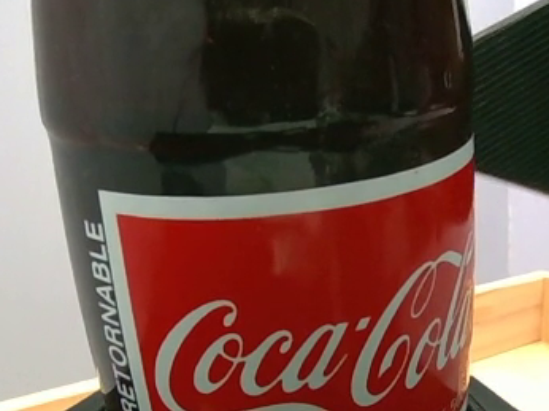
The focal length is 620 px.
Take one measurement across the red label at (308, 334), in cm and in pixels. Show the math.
Real span ≈ 4.8 cm
Edges: (129, 359), (470, 313)
Span in pixels = √((470 - 129)² + (359 - 313)²) = 344 px
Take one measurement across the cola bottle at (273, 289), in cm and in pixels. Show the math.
Real span ≈ 5.5 cm
Edges: (78, 293), (472, 285)
Span in pixels = √((472 - 78)² + (293 - 285)²) = 394 px
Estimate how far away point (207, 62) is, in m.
0.06
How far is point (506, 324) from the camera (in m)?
0.45
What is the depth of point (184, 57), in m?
0.06
